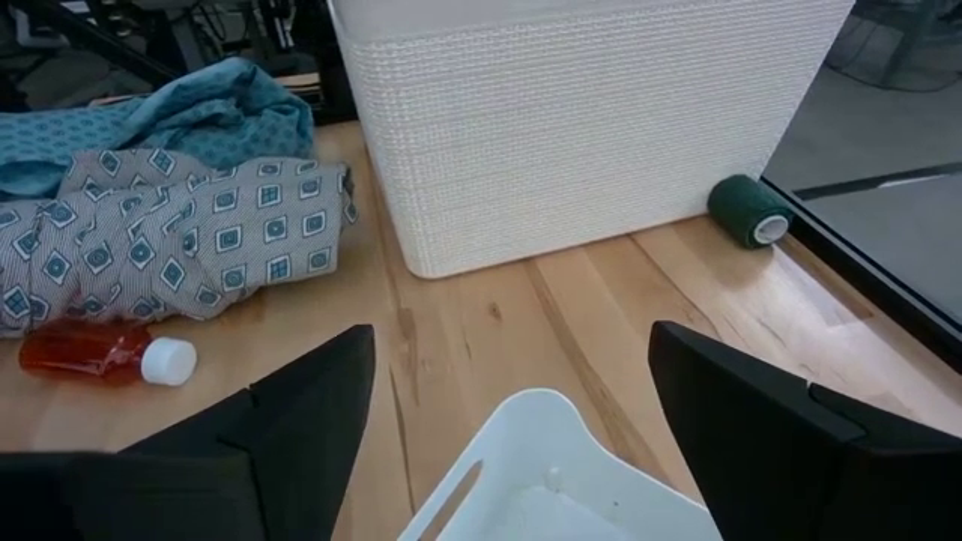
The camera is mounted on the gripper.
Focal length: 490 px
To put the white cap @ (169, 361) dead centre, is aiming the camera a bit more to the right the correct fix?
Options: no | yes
no
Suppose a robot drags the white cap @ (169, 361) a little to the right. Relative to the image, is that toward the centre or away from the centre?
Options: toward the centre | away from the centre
toward the centre
